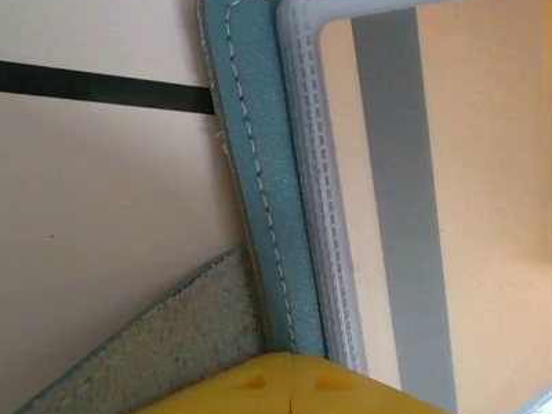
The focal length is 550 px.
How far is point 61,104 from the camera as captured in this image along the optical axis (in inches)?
2.88

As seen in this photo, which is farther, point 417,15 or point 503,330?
point 503,330

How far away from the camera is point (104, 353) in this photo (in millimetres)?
81

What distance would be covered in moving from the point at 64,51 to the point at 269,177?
0.110 feet

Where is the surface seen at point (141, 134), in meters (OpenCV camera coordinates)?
(-0.019, -0.011, 0.079)

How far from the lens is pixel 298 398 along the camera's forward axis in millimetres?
76

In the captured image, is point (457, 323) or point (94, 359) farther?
point (457, 323)

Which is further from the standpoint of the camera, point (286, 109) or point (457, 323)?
point (457, 323)

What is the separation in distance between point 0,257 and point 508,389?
0.100 meters

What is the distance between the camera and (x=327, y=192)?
83 mm

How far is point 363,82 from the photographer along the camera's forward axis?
0.082m

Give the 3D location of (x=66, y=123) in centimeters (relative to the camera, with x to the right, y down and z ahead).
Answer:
(-2.8, -1.1, 7.4)

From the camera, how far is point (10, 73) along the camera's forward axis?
7.0 cm

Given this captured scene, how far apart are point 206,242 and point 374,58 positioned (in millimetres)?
39

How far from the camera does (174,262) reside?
0.085 meters

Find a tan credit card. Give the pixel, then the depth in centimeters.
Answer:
(465, 166), 9.6 centimeters

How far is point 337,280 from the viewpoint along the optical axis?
0.088 metres
